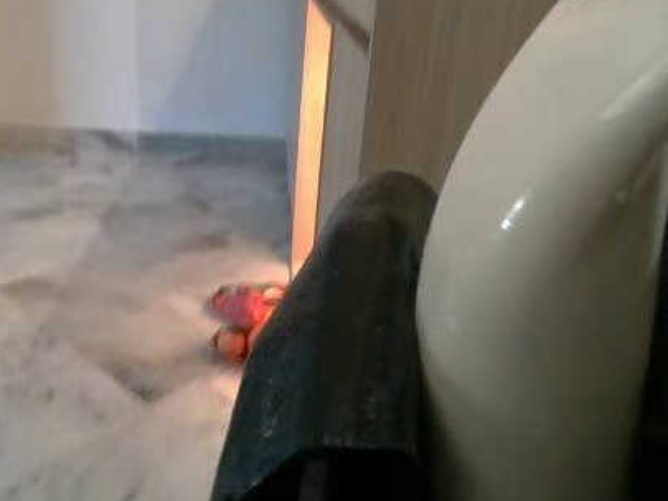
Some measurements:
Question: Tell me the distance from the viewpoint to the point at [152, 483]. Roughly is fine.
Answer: approx. 42 inches

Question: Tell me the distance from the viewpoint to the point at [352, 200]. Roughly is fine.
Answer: approx. 3 inches

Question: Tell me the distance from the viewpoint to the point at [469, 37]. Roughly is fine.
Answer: approx. 25 inches

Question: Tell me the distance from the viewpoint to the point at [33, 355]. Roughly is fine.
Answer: approx. 53 inches

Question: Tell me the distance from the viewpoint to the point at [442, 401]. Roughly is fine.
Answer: approx. 2 inches

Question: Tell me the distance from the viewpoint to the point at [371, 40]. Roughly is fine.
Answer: approx. 25 inches

